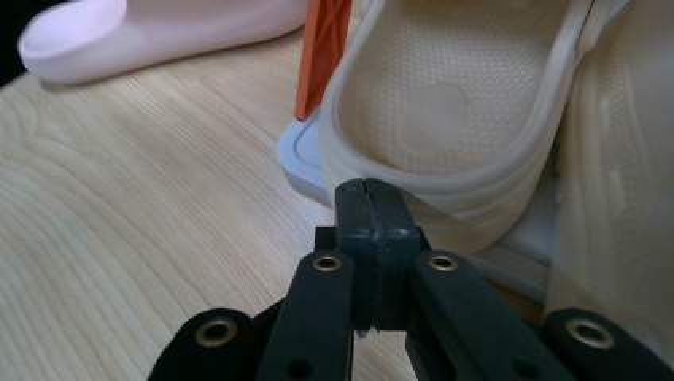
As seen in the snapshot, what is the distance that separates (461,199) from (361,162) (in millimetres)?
28

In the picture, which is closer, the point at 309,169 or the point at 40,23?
the point at 309,169

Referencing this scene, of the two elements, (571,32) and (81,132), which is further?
(81,132)

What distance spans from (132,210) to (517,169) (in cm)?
19.4

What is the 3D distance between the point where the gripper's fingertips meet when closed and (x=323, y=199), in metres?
0.060

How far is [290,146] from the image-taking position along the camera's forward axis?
0.602ft

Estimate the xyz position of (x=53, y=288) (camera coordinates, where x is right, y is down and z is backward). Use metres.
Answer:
(-0.147, 0.051, -0.177)

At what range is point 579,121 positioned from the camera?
0.153 m

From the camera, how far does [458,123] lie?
12.7 cm

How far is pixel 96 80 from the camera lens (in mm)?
272

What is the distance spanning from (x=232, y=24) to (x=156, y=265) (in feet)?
0.551

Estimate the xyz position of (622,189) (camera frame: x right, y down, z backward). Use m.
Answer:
(0.115, 0.000, -0.138)

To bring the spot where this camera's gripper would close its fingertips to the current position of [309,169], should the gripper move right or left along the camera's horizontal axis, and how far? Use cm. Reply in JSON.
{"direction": "left", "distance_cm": 2.2}

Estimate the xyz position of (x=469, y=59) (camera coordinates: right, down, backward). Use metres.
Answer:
(0.054, -0.053, -0.139)

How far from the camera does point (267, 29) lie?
0.790 feet

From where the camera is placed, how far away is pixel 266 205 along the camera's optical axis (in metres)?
0.180

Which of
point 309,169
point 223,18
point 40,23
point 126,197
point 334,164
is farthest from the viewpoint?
point 40,23

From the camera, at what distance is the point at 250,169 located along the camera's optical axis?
195mm

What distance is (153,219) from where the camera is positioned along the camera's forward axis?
18.9cm

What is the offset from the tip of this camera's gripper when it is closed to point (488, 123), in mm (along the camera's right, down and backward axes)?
(47, -31, -14)

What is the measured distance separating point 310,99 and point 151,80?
0.485ft

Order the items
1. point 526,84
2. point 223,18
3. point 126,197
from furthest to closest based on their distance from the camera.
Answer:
point 223,18 → point 126,197 → point 526,84

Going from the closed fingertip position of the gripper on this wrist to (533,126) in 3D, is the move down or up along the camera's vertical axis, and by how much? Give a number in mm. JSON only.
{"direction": "up", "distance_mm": 26}

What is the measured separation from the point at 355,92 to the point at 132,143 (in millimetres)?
177

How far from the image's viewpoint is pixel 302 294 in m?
0.062
